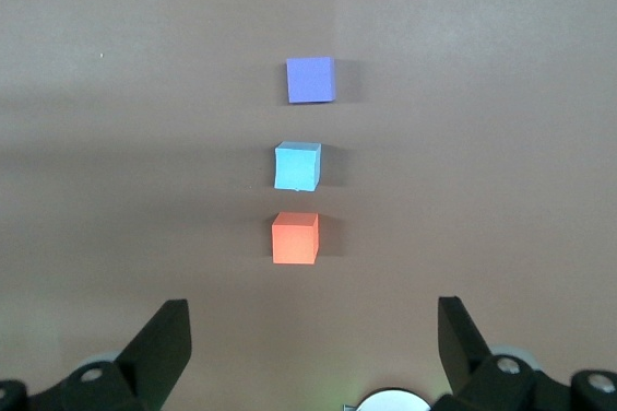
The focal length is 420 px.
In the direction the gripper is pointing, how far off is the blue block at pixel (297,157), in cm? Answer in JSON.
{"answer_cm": 43.9}
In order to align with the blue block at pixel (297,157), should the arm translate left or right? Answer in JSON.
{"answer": "left"}
